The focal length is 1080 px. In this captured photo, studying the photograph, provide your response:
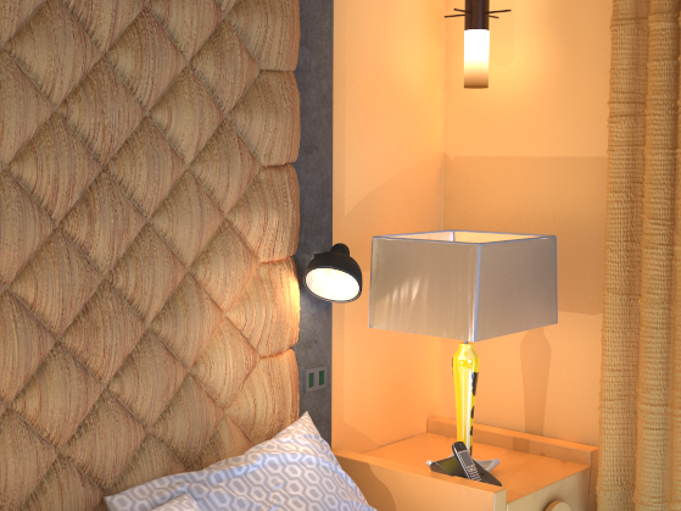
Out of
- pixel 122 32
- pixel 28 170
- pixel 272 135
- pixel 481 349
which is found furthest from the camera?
pixel 481 349

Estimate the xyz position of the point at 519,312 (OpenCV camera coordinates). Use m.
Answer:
(0.57, 0.18, 3.43)

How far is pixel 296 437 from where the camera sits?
3.28 metres

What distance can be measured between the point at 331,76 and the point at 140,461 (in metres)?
1.38

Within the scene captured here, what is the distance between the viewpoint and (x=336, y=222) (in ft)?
12.1

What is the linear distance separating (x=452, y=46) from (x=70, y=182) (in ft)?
6.02

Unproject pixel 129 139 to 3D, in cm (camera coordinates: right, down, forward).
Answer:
(-57, -31, 291)

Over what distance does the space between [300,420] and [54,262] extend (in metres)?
1.03

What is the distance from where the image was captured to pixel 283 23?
129 inches

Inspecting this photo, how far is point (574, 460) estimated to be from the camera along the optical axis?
375 cm

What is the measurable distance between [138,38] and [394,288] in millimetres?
1137

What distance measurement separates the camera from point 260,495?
10.0ft

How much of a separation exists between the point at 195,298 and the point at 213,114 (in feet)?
1.74

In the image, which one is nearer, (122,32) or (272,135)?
(122,32)

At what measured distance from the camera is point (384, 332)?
154 inches

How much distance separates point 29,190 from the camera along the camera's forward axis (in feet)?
8.81

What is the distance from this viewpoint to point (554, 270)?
358 cm

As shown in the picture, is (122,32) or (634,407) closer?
(122,32)

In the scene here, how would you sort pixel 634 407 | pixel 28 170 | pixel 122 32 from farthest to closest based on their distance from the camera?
pixel 634 407, pixel 122 32, pixel 28 170

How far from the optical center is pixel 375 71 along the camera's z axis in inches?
149

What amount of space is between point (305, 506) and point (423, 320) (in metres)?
0.69

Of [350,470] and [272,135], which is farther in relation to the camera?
[350,470]

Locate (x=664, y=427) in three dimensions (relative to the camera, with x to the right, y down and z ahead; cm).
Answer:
(102, 54, 341)
